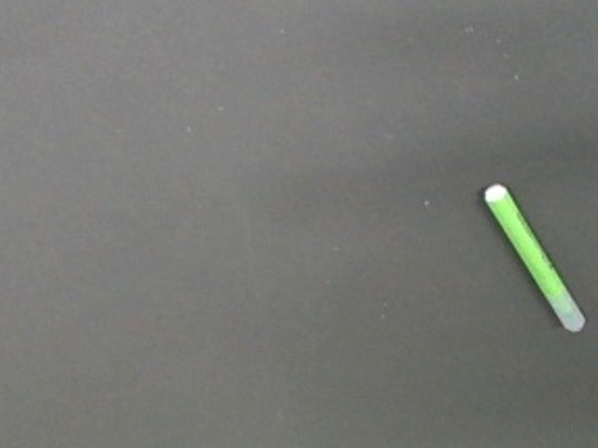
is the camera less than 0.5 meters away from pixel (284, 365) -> No.
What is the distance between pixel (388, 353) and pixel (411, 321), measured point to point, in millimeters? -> Just about 32 millimeters.
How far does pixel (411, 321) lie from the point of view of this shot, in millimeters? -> Roughly 620 millimeters.
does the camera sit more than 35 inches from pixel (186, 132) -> No.
